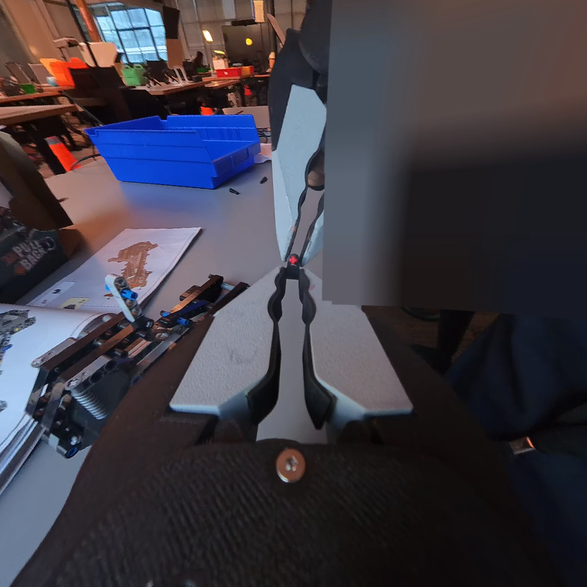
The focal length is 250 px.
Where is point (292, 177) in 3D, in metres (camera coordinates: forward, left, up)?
(0.144, 0.000, 0.068)

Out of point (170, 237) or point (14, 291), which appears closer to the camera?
point (14, 291)

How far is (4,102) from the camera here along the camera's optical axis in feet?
9.764

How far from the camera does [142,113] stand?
2.471 meters

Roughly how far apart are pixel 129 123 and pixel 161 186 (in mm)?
174

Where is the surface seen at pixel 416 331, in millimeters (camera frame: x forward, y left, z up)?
(1156, -578, -177)

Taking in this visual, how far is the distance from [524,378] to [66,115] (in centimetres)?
662.7

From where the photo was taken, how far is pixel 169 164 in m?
0.491

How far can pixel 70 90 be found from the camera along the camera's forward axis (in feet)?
10.948

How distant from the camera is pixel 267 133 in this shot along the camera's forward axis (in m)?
0.835

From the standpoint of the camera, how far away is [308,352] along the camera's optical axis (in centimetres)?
8.1

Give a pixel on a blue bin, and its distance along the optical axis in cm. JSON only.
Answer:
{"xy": [178, 149], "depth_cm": 45.8}

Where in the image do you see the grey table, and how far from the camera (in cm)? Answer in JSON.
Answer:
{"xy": [206, 222], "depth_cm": 39.7}

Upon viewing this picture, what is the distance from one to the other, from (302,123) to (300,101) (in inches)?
0.50

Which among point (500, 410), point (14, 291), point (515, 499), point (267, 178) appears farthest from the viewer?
point (267, 178)

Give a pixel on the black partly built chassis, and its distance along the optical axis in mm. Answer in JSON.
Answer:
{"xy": [120, 343], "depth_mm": 151}

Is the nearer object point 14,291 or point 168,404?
point 168,404

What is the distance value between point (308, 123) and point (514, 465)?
0.884ft

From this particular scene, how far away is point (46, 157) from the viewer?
169.9cm

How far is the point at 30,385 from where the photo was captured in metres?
0.175
